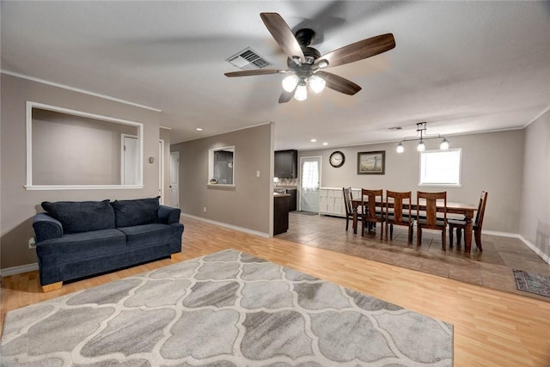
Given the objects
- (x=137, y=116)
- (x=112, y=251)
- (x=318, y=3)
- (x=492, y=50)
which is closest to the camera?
(x=318, y=3)

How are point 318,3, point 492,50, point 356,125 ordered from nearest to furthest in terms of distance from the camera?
1. point 318,3
2. point 492,50
3. point 356,125

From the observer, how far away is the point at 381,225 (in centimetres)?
446

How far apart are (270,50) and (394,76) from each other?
146 centimetres

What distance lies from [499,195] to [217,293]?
6.28 m

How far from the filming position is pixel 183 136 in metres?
6.21

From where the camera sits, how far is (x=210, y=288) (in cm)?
244

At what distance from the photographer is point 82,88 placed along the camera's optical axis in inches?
121

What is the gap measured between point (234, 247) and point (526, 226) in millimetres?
5663

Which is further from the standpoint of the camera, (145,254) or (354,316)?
(145,254)

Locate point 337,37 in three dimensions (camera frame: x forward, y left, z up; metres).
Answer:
(1.81, -0.51, 1.20)

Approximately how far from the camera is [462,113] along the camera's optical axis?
148 inches

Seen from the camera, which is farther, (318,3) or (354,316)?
(354,316)

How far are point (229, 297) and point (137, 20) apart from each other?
2.54 m

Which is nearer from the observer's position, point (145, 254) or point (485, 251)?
point (145, 254)

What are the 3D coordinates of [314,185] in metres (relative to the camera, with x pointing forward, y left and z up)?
(8.28, -1.47, -0.06)

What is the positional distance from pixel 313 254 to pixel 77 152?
15.1 feet

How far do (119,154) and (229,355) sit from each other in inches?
174

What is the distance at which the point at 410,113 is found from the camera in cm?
381

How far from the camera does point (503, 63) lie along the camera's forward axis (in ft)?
7.00

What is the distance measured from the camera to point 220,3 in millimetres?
1481

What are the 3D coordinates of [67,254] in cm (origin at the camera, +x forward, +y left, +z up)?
(241, 227, -78)

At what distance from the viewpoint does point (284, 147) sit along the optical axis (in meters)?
8.28
